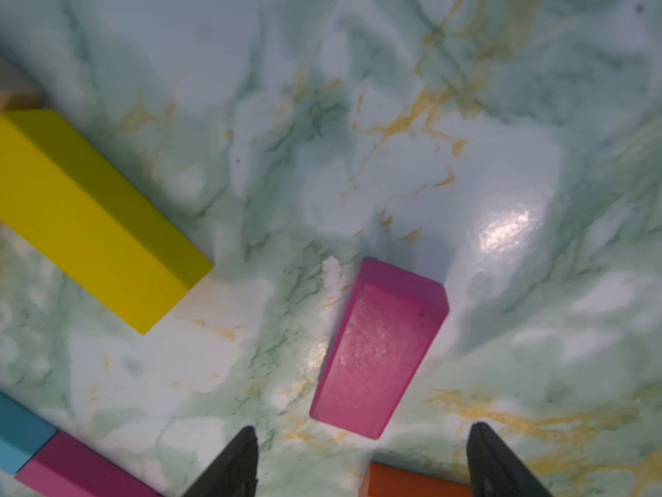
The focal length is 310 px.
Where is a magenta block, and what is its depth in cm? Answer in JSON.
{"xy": [397, 307], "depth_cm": 9.0}
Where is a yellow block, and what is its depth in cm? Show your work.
Position in the image: (44, 181)
Endpoints: (46, 255), (121, 175)
Size in pixels = √((121 - 46)² + (255 - 175)²) = 110 px
Physical size ≈ 3.2 cm
Depth = focal length · physical size / size in pixels = 310 · 3.2 / 110 = 9.0 cm
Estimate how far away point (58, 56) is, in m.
0.083
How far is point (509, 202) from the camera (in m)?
0.089
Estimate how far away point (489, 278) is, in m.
0.100
